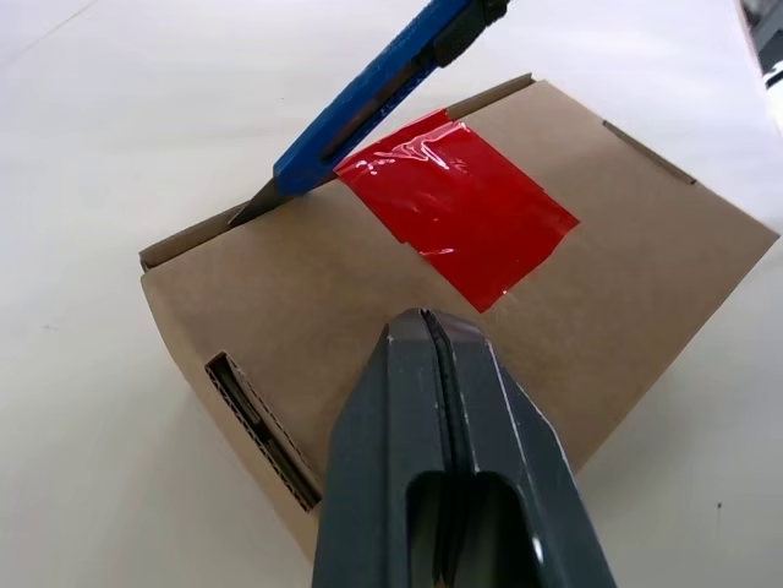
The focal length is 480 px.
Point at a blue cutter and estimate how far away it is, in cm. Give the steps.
Location: (368, 92)
Endpoints: (345, 87), (379, 123)
Apparent size = sqrt((379 - 345)^2 + (123 - 87)^2) = 50 px
Real size: about 1.2 cm
Distance from the camera = focal length * real size / apparent size = 480 * 1.2 / 50 = 11.5 cm
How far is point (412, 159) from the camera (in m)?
0.140
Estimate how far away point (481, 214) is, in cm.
13.0
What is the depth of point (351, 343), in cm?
10.2
